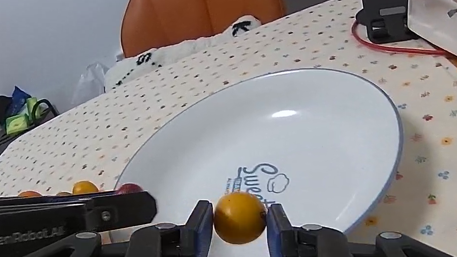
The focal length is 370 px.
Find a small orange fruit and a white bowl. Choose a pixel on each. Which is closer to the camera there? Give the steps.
Small orange fruit: pixel (239, 214), depth: about 13.2 cm
White bowl: pixel (313, 141), depth: about 27.1 cm
Compare the depths: 13.2 < 27.1
Answer: small orange fruit
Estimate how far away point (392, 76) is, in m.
0.31
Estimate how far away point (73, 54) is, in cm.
180.8
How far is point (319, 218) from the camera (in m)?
0.21
